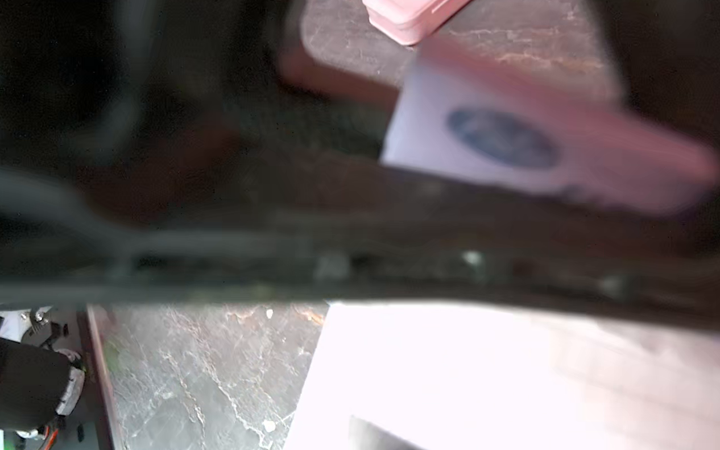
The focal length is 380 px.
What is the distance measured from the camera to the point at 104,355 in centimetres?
35.9

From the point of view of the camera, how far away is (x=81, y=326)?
0.381 metres

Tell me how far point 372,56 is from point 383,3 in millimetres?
45

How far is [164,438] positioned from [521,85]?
1.130 feet

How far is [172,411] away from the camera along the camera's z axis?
0.982ft

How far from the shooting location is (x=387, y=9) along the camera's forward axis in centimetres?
39.4

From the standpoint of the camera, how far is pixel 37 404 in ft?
1.015

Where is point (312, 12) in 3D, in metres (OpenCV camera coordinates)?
(-0.057, -0.244, 0.508)

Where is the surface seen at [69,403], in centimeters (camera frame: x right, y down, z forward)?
(-24.7, 14.3, 32.6)

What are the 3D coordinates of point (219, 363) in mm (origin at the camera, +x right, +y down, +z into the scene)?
(-111, 104, 303)

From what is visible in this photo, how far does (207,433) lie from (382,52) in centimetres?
36.4

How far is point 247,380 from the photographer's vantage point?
0.286m

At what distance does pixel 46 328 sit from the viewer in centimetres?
38.5

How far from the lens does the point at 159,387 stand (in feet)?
1.038

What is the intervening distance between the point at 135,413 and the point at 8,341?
0.110 meters

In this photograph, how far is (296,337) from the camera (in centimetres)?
28.8
